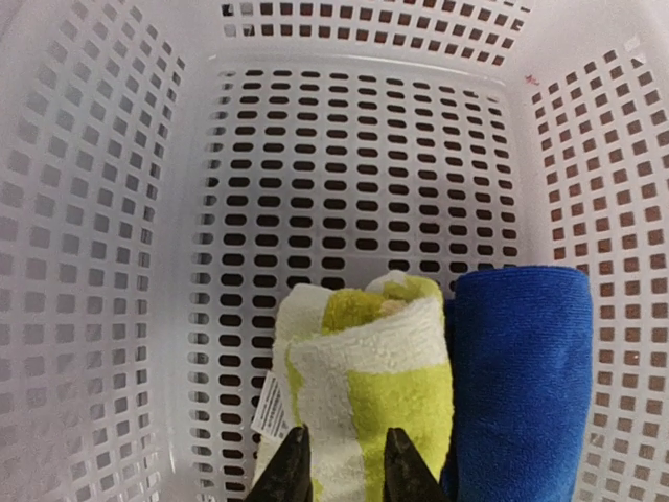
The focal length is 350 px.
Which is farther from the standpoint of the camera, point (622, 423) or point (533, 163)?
point (533, 163)

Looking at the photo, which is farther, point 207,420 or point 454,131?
point 454,131

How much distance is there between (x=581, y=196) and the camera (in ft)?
0.483

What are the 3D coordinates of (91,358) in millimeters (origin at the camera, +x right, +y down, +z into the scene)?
(-92, 35, 103)

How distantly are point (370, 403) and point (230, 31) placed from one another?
19.5 cm

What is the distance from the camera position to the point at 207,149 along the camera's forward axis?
0.545ft

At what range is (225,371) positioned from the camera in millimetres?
154

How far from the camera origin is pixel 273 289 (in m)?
0.162

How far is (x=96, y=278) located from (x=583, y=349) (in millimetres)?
191

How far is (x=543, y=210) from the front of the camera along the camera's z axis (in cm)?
17.2

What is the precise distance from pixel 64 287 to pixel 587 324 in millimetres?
196

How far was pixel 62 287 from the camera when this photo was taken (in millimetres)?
92

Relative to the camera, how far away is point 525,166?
7.18 inches

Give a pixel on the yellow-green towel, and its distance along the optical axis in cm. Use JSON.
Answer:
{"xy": [366, 366], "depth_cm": 10.6}

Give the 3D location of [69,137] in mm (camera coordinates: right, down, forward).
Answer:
(-96, -43, 92)

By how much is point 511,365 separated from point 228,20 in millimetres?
213

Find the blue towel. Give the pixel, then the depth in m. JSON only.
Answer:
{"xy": [523, 378], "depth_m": 0.113}

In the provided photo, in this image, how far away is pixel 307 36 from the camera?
166 mm

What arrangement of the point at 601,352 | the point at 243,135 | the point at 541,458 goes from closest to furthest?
the point at 541,458 → the point at 601,352 → the point at 243,135
